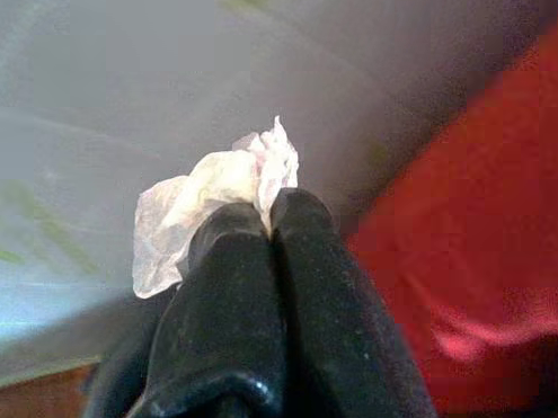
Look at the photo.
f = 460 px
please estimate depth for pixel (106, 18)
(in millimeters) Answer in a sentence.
The estimated depth of pixel (106, 18) from the camera is 164mm.
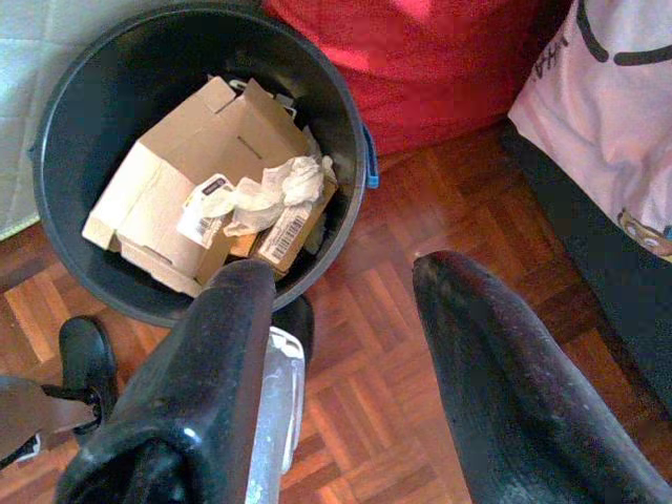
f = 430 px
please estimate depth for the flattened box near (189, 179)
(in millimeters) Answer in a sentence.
The estimated depth of the flattened box near (189, 179) from the camera is 451mm.
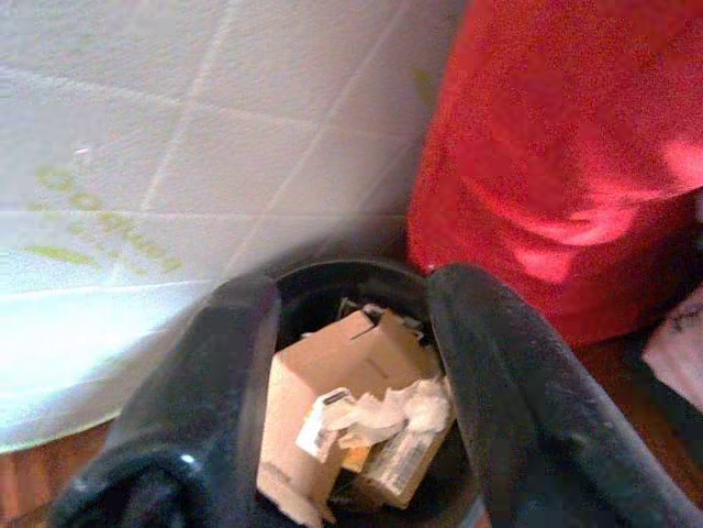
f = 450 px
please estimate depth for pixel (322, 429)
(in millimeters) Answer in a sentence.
The estimated depth of pixel (322, 429) from the camera is 459mm.
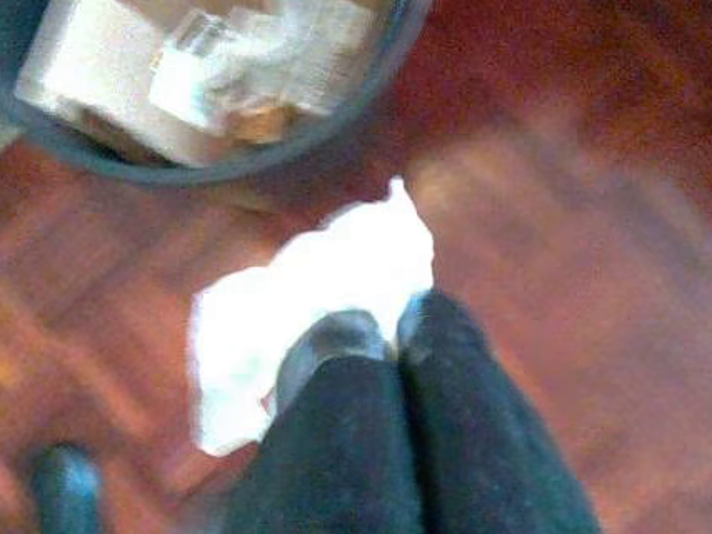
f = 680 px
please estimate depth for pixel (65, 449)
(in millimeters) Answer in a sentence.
The estimated depth of pixel (65, 449) from the camera is 656mm.
